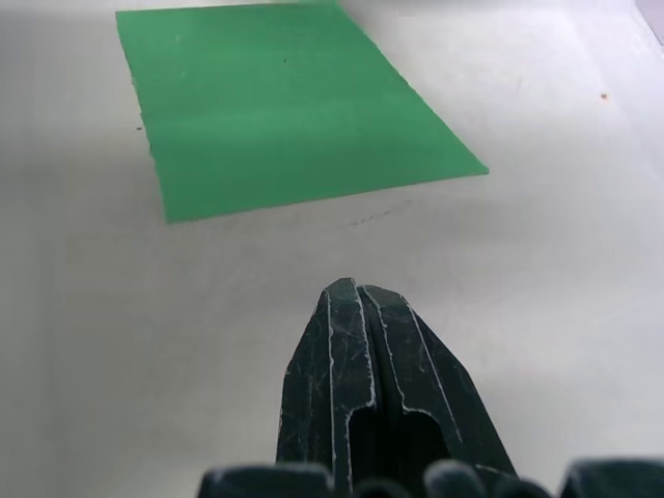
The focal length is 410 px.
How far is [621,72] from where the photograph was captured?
0.22m

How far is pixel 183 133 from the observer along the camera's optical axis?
16.5 centimetres

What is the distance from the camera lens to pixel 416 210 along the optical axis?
0.554ft

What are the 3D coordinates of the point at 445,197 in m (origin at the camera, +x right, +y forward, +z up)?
(0.048, 0.173, 0.021)

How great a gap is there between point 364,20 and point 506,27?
0.258 feet

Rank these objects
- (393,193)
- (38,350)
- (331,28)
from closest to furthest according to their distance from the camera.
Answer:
(38,350) < (393,193) < (331,28)

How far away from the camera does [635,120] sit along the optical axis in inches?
8.18

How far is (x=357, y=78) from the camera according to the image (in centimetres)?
19.1

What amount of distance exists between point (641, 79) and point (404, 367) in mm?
249

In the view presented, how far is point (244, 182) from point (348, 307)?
102 millimetres

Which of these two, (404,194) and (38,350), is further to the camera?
(404,194)

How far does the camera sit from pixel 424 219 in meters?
0.17

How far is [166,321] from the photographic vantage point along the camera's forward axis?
0.14 metres

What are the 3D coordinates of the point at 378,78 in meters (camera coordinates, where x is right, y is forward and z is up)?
(0.022, 0.192, 0.080)

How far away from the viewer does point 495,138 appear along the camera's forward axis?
0.19 meters

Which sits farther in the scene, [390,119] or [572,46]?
[572,46]

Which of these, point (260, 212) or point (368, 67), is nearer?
point (260, 212)

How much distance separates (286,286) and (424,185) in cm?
7.4

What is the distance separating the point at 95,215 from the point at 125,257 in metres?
0.02

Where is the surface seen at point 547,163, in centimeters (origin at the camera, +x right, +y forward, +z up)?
(10.1, 18.8, 3.9)

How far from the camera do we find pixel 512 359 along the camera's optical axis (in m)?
0.15

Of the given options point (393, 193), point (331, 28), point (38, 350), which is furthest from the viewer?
point (331, 28)
